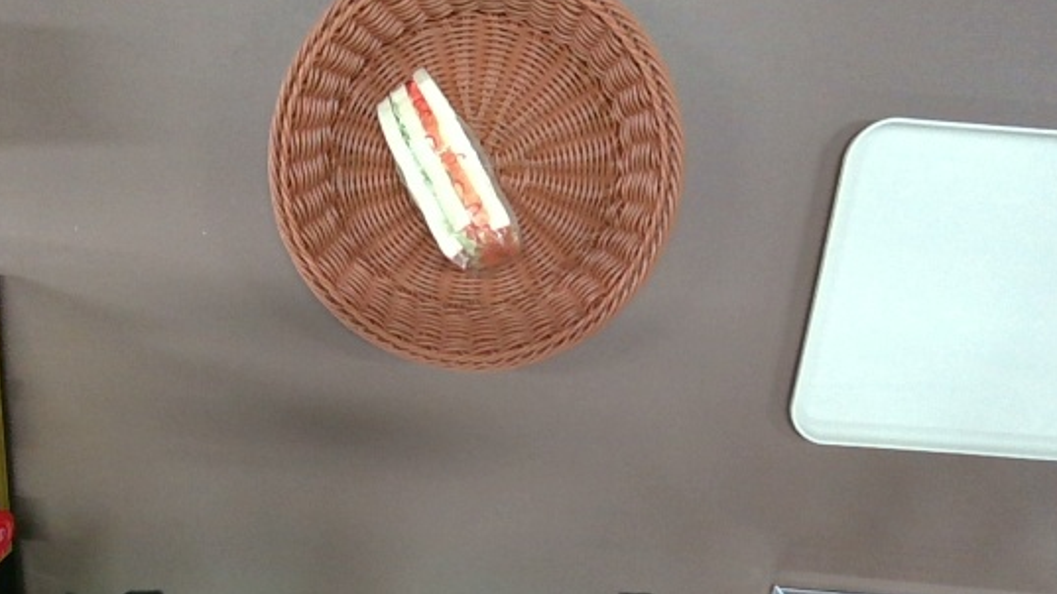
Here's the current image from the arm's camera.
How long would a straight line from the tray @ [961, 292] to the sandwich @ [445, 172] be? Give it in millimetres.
roughly 434 millimetres
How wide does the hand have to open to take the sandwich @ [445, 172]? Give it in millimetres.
roughly 53 millimetres
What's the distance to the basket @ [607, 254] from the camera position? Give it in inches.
roughly 22.9 inches
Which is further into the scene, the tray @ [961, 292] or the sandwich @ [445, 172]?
the tray
